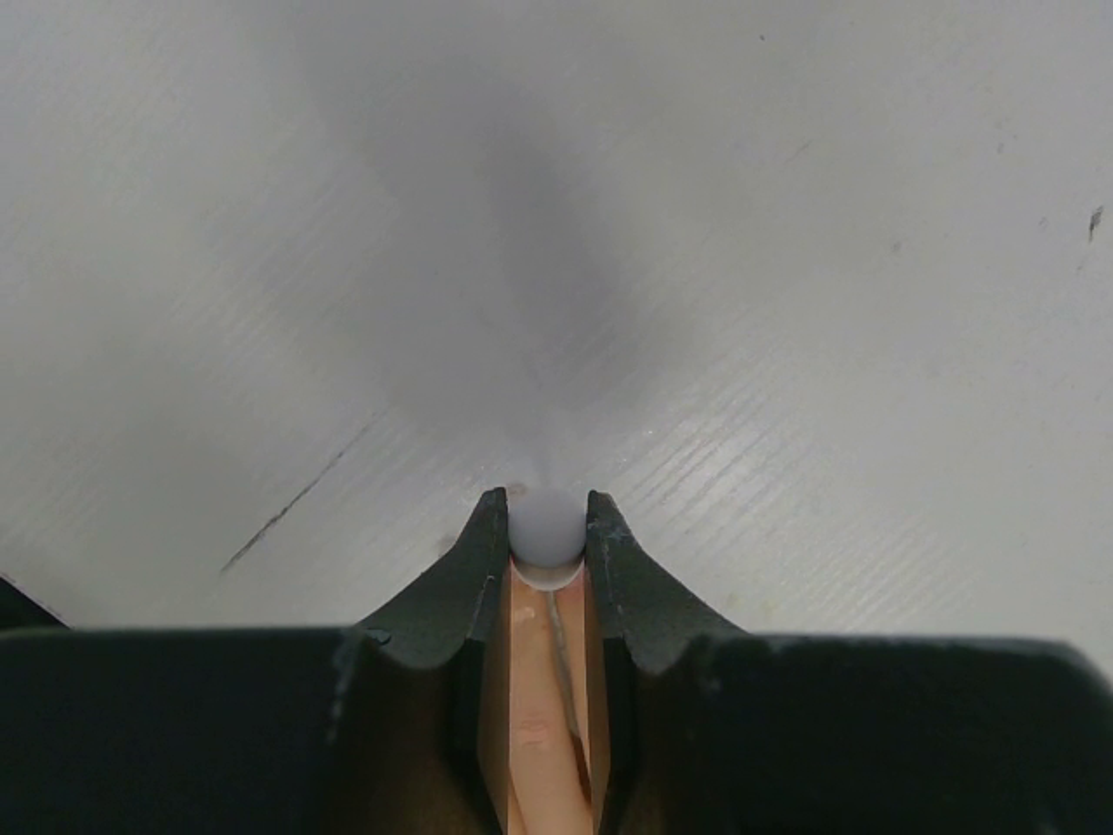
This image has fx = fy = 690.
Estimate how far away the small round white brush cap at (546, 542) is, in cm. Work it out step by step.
Real size ≈ 1.9 cm
Edges: (546, 489), (546, 588)
Size in pixels = 588 - 489 = 99 px
Distance from the camera = focal length · real size / size in pixels = 690 · 1.9 / 99 = 13.2 cm
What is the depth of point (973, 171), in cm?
16.0
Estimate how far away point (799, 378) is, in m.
0.172
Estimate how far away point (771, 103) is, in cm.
15.5
